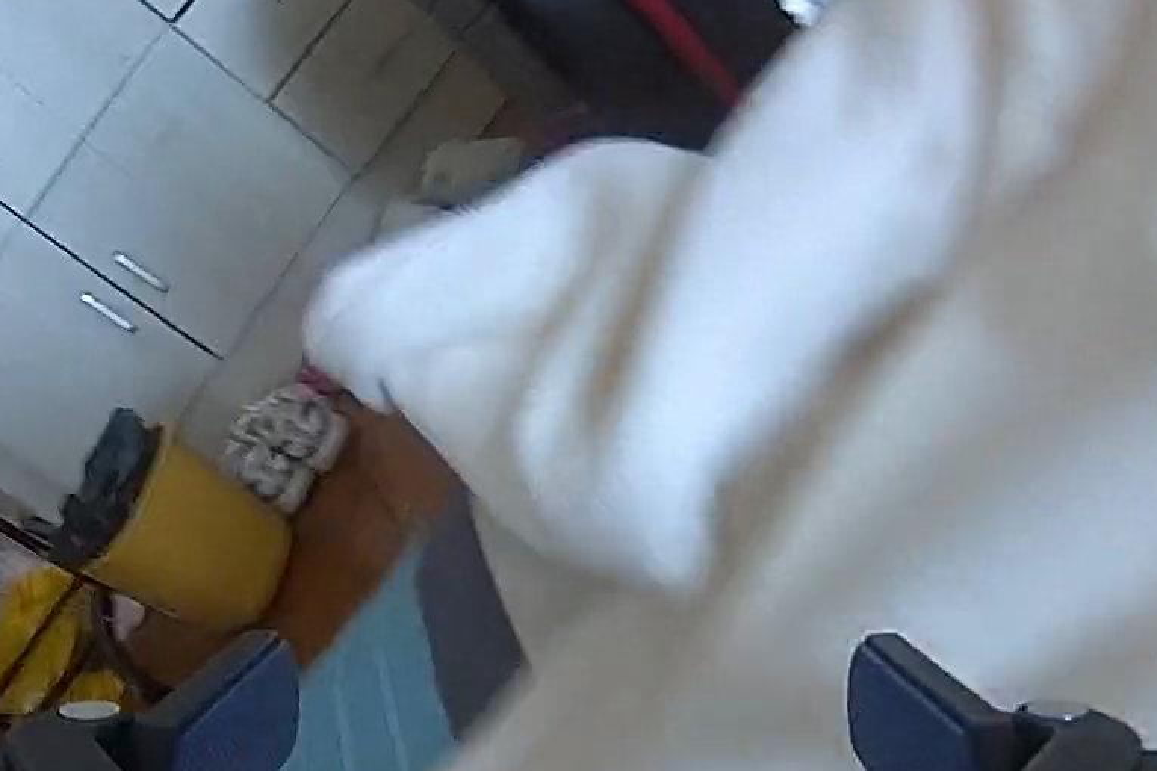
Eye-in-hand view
**Question:** Is the yellow bin at <195, 549> too wide for the robot's fingers, which open to 8.9cm?
**Answer:** yes

**Question:** To place the yellow bin at <195, 549> at the horizontal centre of the image, should we move it left or right?
**Answer:** right

